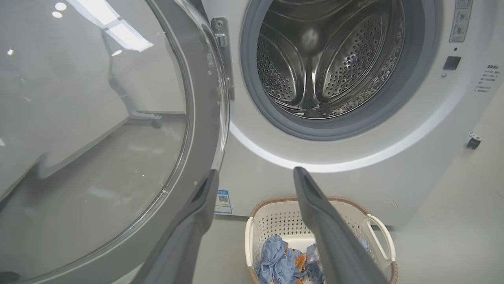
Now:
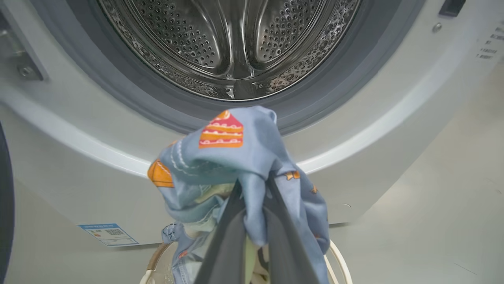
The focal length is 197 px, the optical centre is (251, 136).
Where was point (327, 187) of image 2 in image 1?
[377, 185]
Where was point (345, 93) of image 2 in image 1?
[386, 114]
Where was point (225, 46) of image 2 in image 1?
[300, 86]
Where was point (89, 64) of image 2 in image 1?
[250, 94]
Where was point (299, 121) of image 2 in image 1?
[355, 131]
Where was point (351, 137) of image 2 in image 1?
[393, 145]
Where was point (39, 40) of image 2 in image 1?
[233, 82]
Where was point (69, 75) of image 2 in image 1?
[239, 98]
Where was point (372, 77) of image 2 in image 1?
[404, 105]
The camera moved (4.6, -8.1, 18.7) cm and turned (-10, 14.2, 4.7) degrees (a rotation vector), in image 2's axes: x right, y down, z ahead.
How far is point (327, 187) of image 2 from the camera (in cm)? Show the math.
In image 1: (377, 185)
Lens distortion: small
With the camera's turn undone = (377, 185) rotated by (10, -14.2, -4.7) degrees = (316, 139)
Parallax in y = 139 − 187 = -48 px
Pixels from centre = 139 − 136 = 3 px
Depth = (focal length × move down − pixels from centre × move ahead) / parallax = (197 × (-8.1) − 3 × 18.7) / (-48) = (-1595.7 − 56.1) / (-48) = -1651.8 / (-48) = 34.4 cm
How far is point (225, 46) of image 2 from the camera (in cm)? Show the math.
In image 1: (300, 86)
Lens distortion: small
With the camera's turn undone = (300, 86) rotated by (10, -14.2, -4.7) degrees = (246, 47)
Parallax in x = 246 − 225 = 21 px
Pixels from centre = 246 − 251 = -5 px
Depth = (focal length × move right − pixels from centre × move ahead) / parallax = (197 × 4.6 − (-5) × 18.7) / 21 = (906.2 − (-93.5)) / 21 = 999.7 / 21 = 47.6 cm
